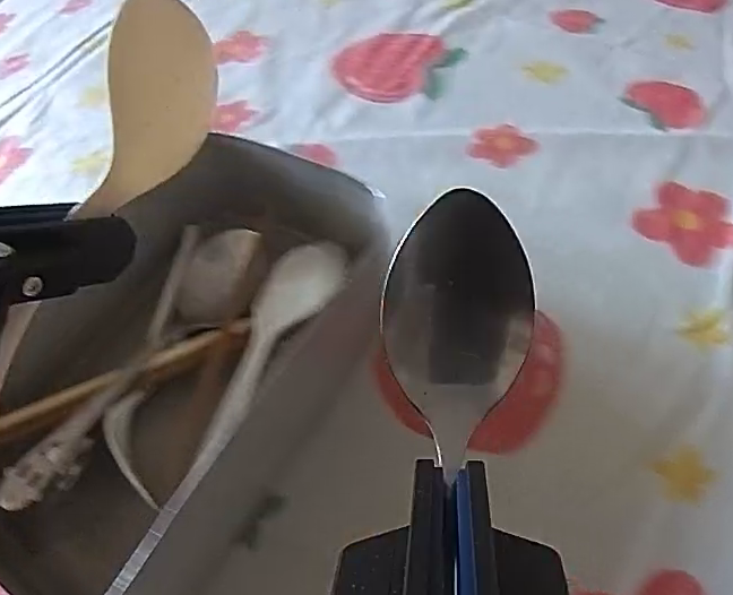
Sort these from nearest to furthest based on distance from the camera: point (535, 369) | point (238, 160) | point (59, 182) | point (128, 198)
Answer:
point (128, 198), point (535, 369), point (238, 160), point (59, 182)

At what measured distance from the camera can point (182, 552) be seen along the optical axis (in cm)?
21.7

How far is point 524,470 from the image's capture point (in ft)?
0.844

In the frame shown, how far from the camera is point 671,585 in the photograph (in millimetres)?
221

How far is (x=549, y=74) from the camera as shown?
406mm

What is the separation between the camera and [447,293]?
0.424ft

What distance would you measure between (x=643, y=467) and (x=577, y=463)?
2.6 cm

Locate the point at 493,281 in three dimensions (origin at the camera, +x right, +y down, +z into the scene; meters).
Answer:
(0.024, -0.003, 0.128)

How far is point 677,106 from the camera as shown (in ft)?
1.240

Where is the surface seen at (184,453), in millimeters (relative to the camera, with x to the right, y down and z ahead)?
(-76, 63, 277)

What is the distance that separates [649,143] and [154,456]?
0.302 m

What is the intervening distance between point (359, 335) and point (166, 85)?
13.9 cm

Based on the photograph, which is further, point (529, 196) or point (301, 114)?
point (301, 114)

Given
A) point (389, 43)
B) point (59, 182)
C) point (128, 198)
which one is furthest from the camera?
point (389, 43)

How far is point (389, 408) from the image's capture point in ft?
0.922

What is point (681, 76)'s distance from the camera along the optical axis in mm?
396

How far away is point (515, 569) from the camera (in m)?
0.093

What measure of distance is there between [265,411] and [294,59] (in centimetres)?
28.6

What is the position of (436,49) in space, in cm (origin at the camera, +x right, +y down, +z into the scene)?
(4.3, -16.2, 43.4)

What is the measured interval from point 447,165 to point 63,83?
1.001 ft

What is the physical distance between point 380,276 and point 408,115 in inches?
5.90

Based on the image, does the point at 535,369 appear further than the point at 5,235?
Yes

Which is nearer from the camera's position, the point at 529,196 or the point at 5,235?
the point at 5,235
